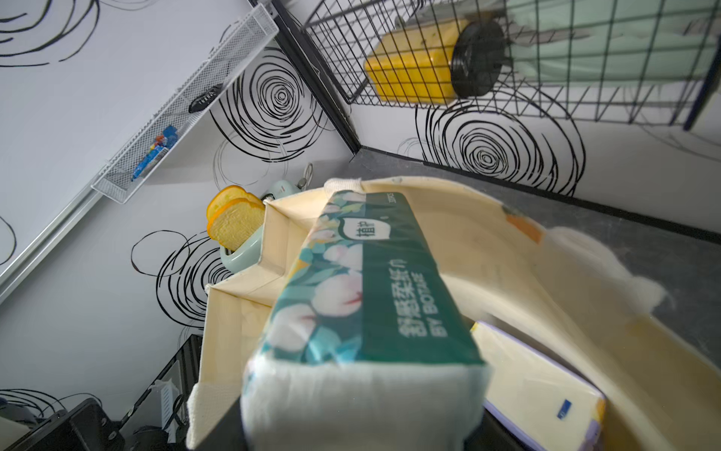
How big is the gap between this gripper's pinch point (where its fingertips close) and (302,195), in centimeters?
16.5

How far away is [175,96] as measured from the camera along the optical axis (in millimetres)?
498

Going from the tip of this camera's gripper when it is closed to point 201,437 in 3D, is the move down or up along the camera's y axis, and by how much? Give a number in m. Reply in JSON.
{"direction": "down", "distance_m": 0.087}

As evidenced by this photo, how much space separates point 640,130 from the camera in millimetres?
291

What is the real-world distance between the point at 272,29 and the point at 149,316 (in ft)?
2.37

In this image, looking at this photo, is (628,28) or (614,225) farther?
(614,225)

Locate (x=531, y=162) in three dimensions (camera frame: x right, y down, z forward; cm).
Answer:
(30.5, -9.8, 42.9)

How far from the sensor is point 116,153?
50.8cm

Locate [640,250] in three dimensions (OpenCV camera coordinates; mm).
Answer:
(366, 30, 319)

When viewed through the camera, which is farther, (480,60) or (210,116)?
(210,116)

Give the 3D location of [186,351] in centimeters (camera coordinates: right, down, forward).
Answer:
(-47.0, 33.5, 71.3)

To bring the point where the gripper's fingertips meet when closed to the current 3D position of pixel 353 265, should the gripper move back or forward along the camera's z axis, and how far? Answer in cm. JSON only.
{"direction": "back", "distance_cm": 1.7}

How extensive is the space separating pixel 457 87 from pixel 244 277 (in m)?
0.23

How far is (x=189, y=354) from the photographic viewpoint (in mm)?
700

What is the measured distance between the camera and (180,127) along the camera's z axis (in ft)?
1.62

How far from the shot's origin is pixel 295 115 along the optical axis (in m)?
0.70

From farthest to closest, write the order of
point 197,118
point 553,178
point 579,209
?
point 197,118
point 553,178
point 579,209

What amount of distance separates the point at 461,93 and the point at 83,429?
1.498 feet

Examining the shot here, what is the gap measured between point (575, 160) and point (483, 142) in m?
0.14

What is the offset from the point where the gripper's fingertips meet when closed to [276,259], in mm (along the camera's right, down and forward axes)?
(-73, -20, 141)

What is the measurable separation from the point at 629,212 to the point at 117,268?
3.203 ft

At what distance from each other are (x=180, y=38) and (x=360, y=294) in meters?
0.68

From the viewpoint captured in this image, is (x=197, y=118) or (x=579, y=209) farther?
(x=197, y=118)

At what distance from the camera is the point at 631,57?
0.360 feet

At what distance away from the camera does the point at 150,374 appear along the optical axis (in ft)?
2.36

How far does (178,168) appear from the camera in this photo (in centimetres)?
59.2

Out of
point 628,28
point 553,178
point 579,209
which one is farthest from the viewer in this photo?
point 553,178
